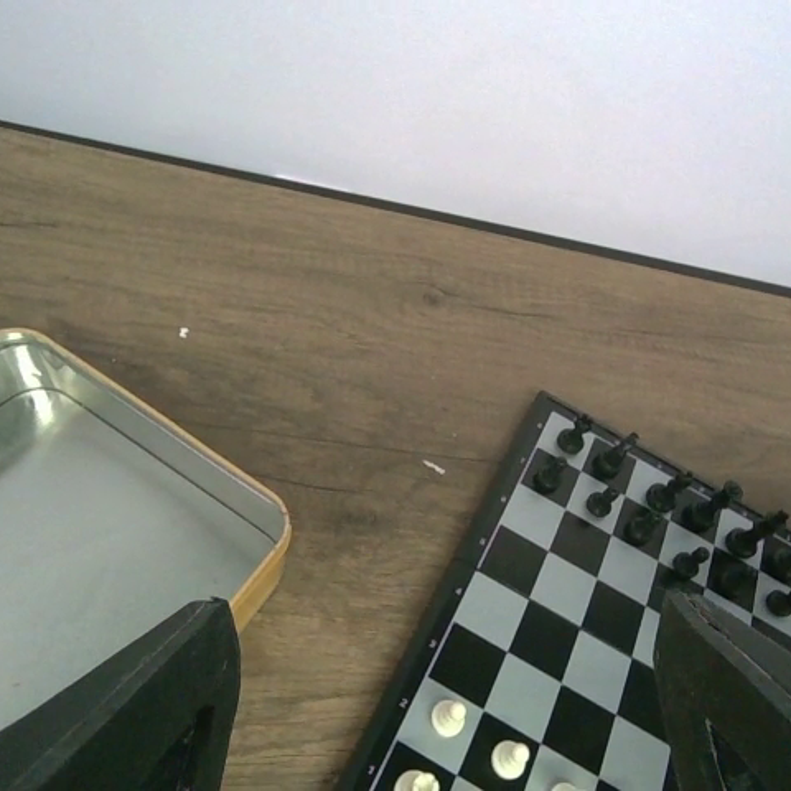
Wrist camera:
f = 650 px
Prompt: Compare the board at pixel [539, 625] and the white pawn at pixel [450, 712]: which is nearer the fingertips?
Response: white pawn

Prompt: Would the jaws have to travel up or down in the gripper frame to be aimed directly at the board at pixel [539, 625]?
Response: down

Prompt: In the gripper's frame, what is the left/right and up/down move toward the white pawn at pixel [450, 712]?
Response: right: 0.2 cm, down: 18.6 cm

